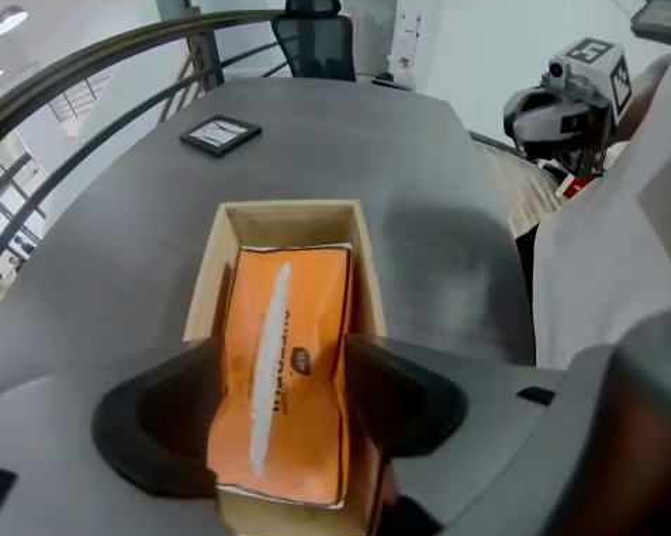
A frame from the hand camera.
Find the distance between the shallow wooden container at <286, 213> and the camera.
16.1 cm

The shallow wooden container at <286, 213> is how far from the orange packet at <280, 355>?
10.5 cm

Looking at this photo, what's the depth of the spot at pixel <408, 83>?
200.4 cm

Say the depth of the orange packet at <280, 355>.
11.7 cm

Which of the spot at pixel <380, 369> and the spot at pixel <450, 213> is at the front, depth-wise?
the spot at pixel <380, 369>

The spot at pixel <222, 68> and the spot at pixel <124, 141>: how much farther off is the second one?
55.9 cm

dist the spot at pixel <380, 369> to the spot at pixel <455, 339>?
16.8 cm

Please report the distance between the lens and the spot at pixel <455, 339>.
20.2 cm

